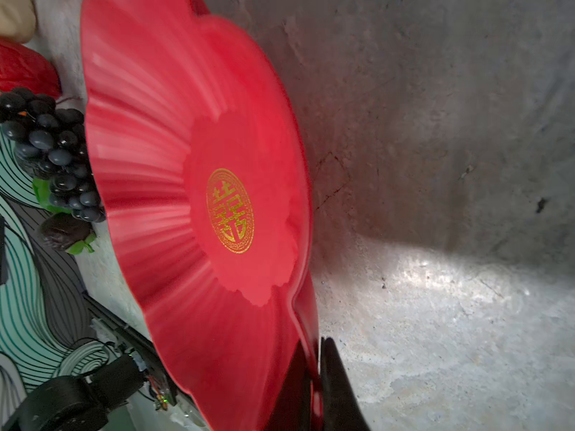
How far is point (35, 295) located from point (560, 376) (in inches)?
33.10

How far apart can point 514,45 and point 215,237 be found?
0.20 meters

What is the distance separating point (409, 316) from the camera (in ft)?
0.41

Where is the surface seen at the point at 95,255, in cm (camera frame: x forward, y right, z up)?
(48.1, -34.7, -6.8)

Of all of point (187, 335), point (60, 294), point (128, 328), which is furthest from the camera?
point (60, 294)

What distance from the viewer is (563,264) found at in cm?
8.2

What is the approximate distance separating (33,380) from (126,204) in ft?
2.18

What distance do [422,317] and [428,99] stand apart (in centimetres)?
10.0

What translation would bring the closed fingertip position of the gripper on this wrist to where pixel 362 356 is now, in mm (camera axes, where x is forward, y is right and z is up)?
(59, 39, -35)

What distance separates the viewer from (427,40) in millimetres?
91

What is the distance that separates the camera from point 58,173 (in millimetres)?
301

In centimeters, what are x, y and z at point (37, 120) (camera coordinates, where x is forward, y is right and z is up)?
(27.7, -25.7, 9.2)

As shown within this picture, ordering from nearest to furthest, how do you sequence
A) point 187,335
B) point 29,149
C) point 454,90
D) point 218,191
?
1. point 454,90
2. point 218,191
3. point 187,335
4. point 29,149

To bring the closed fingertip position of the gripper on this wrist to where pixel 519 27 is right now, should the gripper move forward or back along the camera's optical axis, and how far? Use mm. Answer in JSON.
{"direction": "back", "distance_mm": 21}

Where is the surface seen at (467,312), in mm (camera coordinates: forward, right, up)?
(108, 86, -43)

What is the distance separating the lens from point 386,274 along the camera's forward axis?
0.419ft

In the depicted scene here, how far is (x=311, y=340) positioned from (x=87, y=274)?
655mm

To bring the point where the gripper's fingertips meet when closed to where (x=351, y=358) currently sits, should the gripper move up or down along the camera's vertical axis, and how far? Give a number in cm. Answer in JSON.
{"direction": "down", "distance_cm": 4.0}

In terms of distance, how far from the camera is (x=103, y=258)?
453 mm

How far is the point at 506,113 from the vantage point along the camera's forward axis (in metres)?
0.08

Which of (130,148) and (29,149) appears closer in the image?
(130,148)

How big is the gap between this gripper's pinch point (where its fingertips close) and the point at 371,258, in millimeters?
58

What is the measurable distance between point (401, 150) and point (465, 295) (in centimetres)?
7.0

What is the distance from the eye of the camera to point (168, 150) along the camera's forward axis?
204mm

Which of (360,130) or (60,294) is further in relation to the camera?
(60,294)

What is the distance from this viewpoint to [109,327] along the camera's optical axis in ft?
1.76
